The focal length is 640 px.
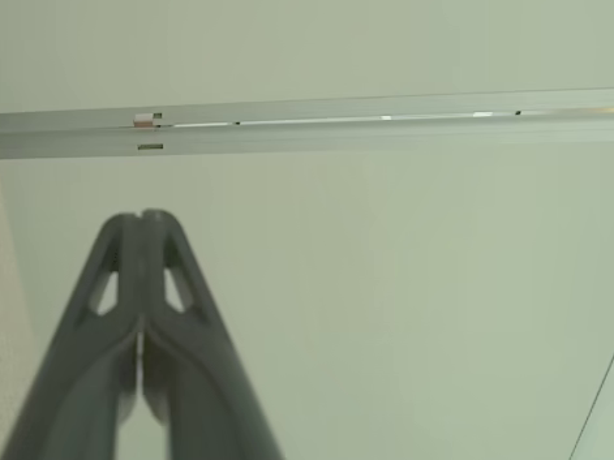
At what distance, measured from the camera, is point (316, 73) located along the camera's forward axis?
0.807m

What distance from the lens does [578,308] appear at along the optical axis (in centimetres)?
108.2

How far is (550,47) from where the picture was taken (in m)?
0.845

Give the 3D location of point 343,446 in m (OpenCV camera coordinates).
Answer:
(0.057, 0.378, 1.189)

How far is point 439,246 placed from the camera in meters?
0.979

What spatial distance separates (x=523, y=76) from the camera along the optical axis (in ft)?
2.824

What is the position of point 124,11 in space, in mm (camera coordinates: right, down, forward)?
(-208, -260, 710)

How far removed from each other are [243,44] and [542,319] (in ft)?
2.069

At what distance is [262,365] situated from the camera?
1.061 metres

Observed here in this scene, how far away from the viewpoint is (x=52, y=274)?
90.4 cm

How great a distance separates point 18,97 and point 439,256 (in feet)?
2.056

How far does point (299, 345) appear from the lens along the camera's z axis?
41.26 inches

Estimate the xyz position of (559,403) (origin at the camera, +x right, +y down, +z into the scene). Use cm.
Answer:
(39.7, 28.1, 119.6)

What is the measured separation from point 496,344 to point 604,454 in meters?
0.348

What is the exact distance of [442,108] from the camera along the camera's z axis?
86.1 cm

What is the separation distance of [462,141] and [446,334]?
1.071 feet

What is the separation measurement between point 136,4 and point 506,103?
1.552ft
